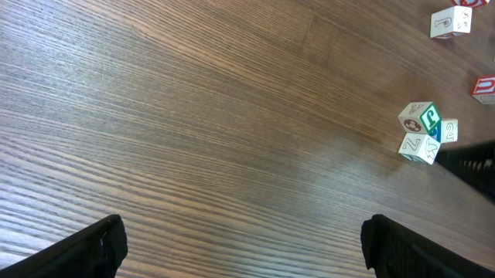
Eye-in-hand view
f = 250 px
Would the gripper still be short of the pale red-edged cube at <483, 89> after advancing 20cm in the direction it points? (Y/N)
Y

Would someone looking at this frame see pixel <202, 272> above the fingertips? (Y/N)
N

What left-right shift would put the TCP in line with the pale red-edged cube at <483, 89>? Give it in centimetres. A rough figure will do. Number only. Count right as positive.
34

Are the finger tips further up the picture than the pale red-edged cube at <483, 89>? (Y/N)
N

